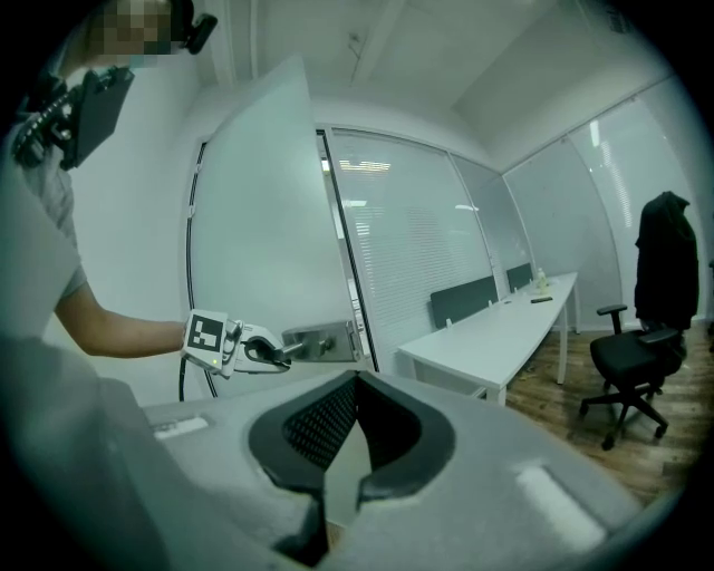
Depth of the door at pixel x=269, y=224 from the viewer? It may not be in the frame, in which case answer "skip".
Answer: approx. 30.8 inches
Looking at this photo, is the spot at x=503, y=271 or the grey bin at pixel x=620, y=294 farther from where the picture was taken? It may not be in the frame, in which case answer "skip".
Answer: skip
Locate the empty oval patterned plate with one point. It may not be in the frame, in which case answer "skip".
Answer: skip
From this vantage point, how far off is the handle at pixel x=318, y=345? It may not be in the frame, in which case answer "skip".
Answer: approx. 11.9 inches
